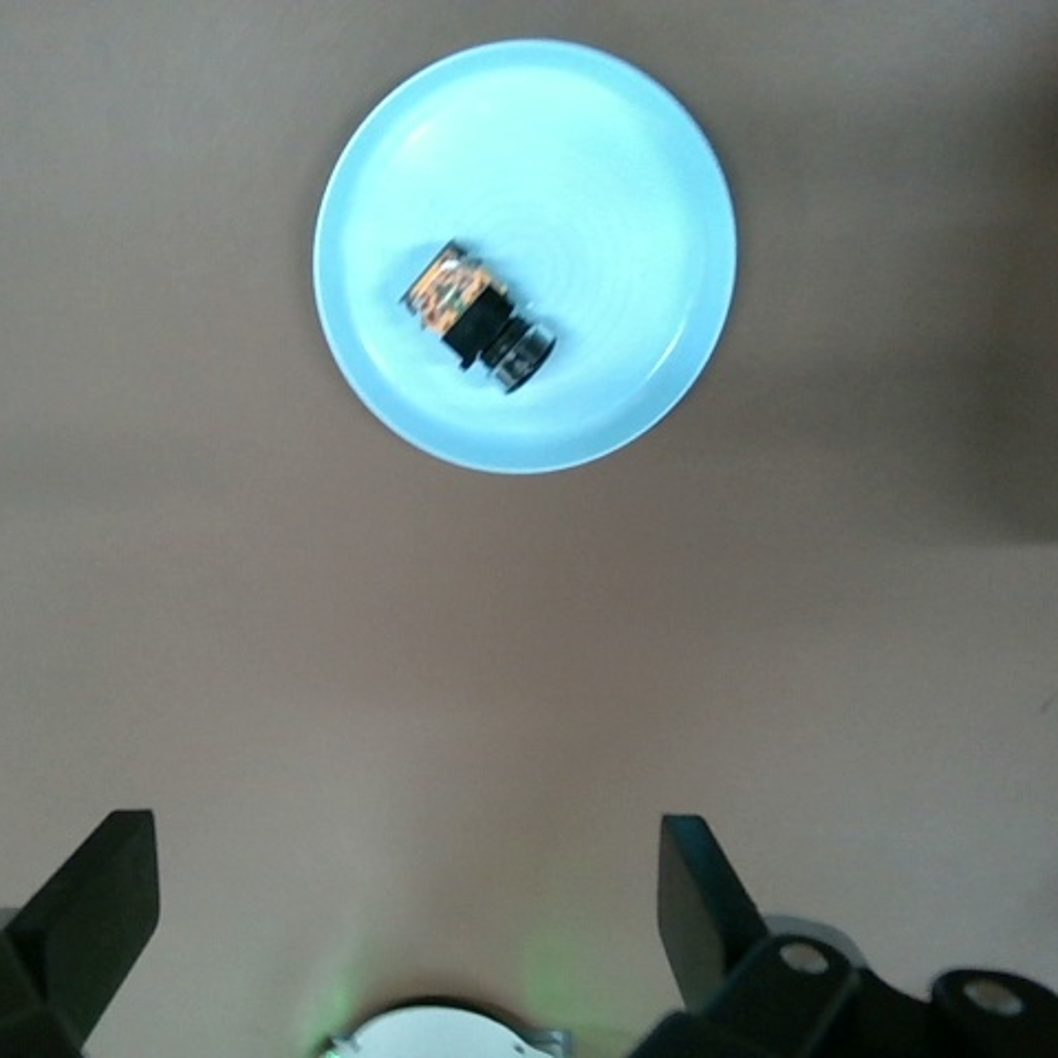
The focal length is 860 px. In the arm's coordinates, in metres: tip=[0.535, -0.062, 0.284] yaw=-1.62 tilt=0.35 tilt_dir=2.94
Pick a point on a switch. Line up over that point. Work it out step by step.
Switch: pixel (477, 320)
Going straight down, the gripper lands at: (469, 418)
Gap right in the image ≈ 0.005 m
Gap up in the image ≈ 0.053 m
Image right, in the arm's axes = (cos(yaw), sin(yaw)) = (cos(-1.62), sin(-1.62)) = (-0.049, -0.999)
Image up, in the arm's axes = (-sin(yaw), cos(yaw)) = (0.999, -0.049)
Move = gap right × image right + gap up × image up = 0.005 × (-0.049, -0.999) + 0.053 × (0.999, -0.049) = (0.053, -0.008) m
Target = tip + move = (0.535, -0.062) + (0.053, -0.008) = (0.588, -0.070) m
Distance to move = √(0.053² + (-0.008)²) = 0.054 m
Already lined up (within 0.02 m)? 0.054 ≥ 0.02, so no
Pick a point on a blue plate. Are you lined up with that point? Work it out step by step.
Blue plate: pixel (631, 199)
Going straight down, the gripper lands at: (469, 418)
Gap right in the image ≈ 0.073 m
Gap up in the image ≈ 0.100 m
Image right, in the arm's axes = (cos(yaw), sin(yaw)) = (cos(-1.62), sin(-1.62)) = (-0.049, -0.999)
Image up, in the arm's axes = (-sin(yaw), cos(yaw)) = (0.999, -0.049)
Move = gap right × image right + gap up × image up = 0.073 × (-0.049, -0.999) + 0.100 × (0.999, -0.049) = (0.096, -0.078) m
Target = tip + move = (0.535, -0.062) + (0.096, -0.078) = (0.631, -0.140) m
Distance to move = √(0.096² + (-0.078)²) = 0.124 m
Lined up (within 0.02 m)? 0.124 ≥ 0.02, so no
